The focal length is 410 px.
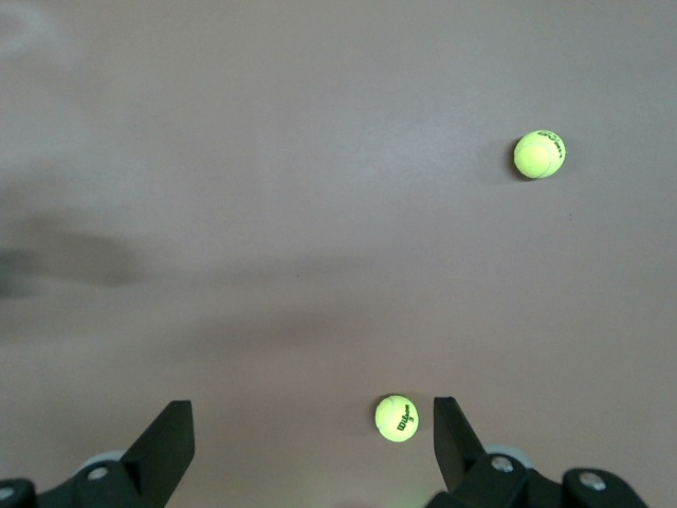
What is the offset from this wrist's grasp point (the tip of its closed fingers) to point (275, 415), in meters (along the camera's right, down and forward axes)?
(-0.100, 0.211, 0.529)

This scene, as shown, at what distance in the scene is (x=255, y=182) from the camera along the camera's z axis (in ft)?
2.095

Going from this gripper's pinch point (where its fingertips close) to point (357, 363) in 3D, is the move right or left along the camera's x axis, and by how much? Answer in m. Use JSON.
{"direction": "right", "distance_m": 0.037}

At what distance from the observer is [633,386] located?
0.661 metres

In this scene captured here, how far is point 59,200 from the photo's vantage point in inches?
25.78

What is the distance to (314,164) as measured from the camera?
2.071 ft

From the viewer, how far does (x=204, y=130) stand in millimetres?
631

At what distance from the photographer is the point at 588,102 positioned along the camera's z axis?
23.70 inches

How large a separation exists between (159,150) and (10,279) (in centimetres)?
33.9

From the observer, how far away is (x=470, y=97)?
608mm

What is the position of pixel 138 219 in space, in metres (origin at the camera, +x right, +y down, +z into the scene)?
(-0.326, -0.058, 0.654)

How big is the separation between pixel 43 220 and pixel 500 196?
73.1cm

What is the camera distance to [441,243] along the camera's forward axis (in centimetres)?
64.1

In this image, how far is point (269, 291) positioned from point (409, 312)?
9.02 inches

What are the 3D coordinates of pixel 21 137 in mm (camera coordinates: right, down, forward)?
(-507, -188, 643)

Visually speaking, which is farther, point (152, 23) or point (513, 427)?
point (513, 427)

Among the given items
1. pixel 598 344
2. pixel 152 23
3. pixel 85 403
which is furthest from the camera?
pixel 85 403

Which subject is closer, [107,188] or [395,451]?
[107,188]

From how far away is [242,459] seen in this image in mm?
707

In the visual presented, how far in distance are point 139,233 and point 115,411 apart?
0.315 m

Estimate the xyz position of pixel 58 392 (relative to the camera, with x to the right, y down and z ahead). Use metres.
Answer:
(-0.489, 0.236, 0.701)

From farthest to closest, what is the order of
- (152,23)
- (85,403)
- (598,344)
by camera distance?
(85,403) → (598,344) → (152,23)

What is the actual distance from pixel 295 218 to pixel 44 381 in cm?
52.2

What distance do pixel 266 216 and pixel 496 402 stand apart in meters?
0.485

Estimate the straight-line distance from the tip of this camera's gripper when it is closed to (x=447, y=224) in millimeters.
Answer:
516

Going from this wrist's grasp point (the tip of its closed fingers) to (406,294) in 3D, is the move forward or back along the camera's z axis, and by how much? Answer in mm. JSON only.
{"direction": "forward", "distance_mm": 490}

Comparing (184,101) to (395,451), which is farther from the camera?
(395,451)
